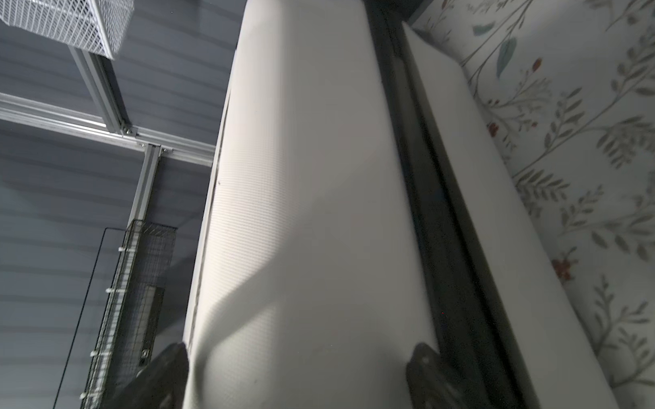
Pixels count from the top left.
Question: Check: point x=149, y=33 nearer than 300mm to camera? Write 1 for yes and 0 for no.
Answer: 0

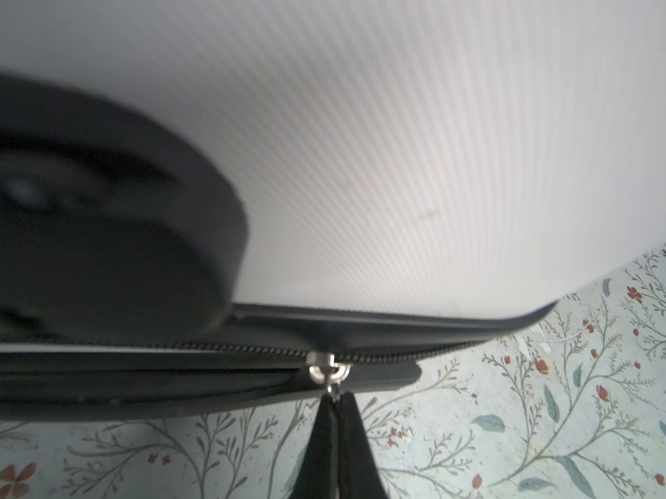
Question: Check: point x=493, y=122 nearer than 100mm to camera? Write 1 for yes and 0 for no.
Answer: 1

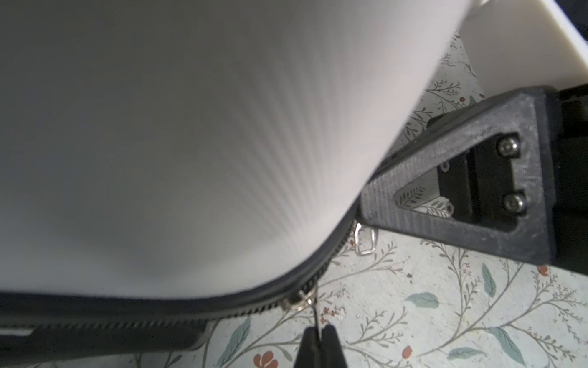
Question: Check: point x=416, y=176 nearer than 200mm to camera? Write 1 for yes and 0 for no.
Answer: 1

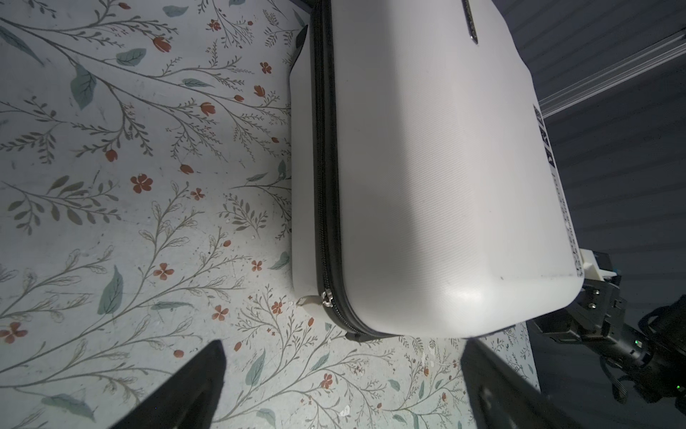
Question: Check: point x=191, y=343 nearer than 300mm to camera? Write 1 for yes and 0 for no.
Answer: 1

